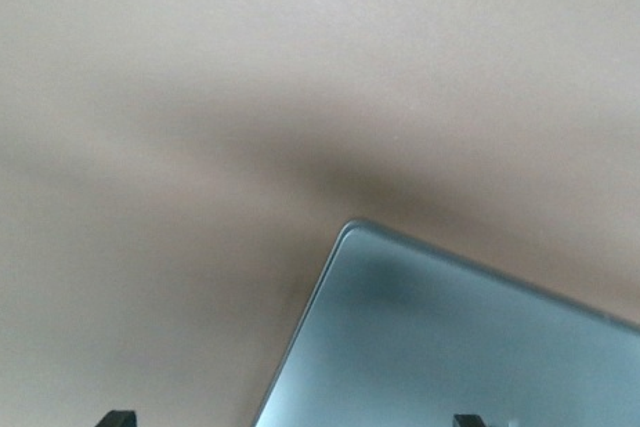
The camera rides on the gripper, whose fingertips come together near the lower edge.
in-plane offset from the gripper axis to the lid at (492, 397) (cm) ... right: 11.6 / down: 6.9
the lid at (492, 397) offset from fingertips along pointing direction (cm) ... 18.0
